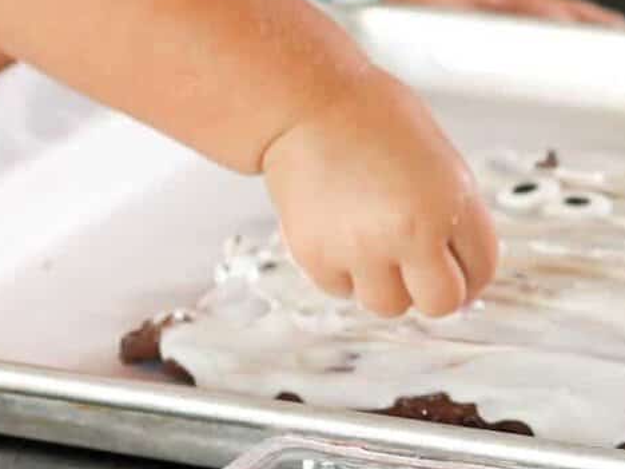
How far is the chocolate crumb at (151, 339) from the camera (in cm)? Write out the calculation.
Edges: (120, 360), (182, 318)
Real size ≈ 2.4 cm
Size in the image = √((182 − 120)² + (360 − 318)²) = 75 px
Focal length ≈ 5750 px
Distance from the camera = focal length × real size ÷ size in the image = 5750 × 2.4 ÷ 75 = 184.0 cm
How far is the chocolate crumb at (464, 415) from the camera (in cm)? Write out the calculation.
Edges: (376, 410), (533, 434)
Real size ≈ 4.9 cm
Size in the image = √((533 − 376)² + (434 − 410)²) = 159 px
Distance from the camera = focal length × real size ÷ size in the image = 5750 × 4.9 ÷ 159 = 177.2 cm
